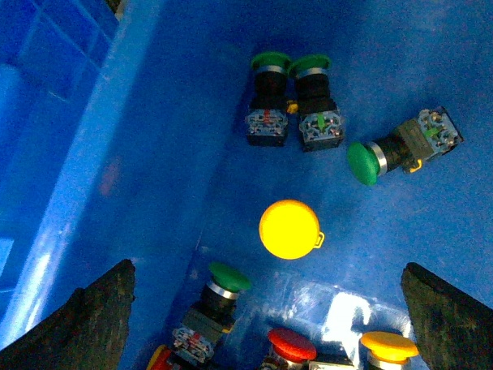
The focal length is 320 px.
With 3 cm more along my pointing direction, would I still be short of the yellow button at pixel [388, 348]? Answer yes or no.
Yes

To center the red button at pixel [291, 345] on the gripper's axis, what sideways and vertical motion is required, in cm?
right 3.3 and down 13.9

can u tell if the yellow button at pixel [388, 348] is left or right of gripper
right

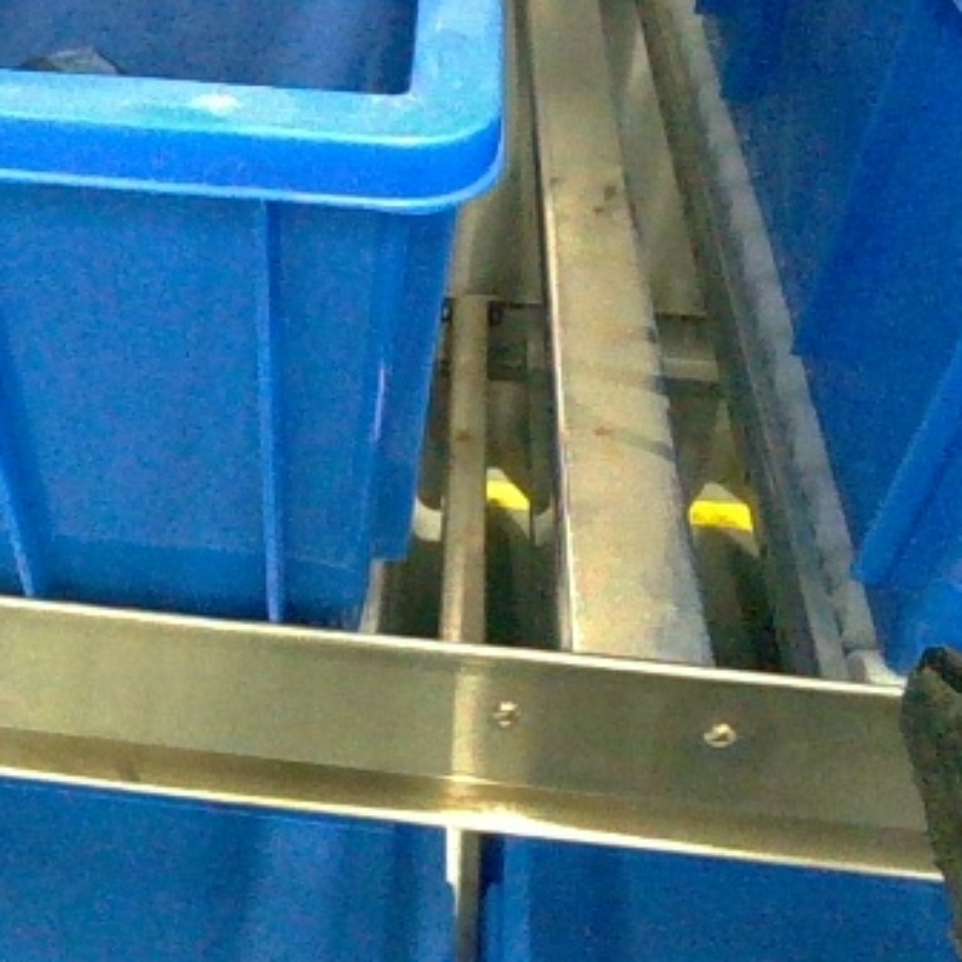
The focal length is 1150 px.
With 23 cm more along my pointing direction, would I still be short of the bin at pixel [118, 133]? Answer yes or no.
No

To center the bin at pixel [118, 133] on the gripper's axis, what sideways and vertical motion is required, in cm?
left 4.3 and up 1.3

